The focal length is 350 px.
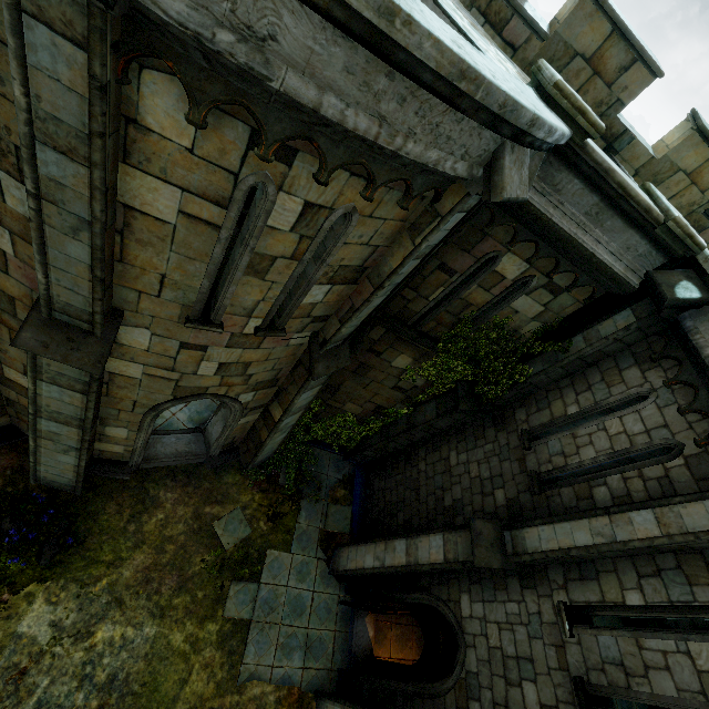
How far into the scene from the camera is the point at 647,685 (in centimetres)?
482

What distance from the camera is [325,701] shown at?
8336mm

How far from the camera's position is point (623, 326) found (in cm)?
655

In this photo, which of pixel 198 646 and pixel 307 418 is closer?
pixel 198 646

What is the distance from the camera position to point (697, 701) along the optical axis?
4.38 metres

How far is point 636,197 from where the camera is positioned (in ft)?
17.5

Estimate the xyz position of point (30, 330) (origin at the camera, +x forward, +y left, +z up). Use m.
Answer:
(4.57, 4.18, 0.31)

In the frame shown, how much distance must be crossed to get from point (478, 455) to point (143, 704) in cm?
883

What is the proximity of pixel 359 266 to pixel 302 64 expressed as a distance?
2.84 m

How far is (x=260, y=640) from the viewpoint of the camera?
8664mm

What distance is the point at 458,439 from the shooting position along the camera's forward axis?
31.4 ft

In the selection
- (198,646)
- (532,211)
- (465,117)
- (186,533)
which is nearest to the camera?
(465,117)

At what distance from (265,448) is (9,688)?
6072mm

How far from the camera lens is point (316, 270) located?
4773 millimetres

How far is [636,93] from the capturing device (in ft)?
24.1

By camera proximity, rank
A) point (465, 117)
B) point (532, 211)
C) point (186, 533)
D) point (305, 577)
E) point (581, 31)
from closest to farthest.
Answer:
point (465, 117), point (532, 211), point (581, 31), point (186, 533), point (305, 577)

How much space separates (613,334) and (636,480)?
8.47 feet

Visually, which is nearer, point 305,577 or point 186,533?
point 186,533

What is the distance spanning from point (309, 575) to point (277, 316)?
26.5 ft

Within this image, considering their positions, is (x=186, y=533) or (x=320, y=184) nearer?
(x=320, y=184)

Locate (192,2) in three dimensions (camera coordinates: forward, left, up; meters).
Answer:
(2.19, 1.00, 2.17)

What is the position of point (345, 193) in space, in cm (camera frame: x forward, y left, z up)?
(378, 10, 172)

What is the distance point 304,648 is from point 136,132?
11.2m
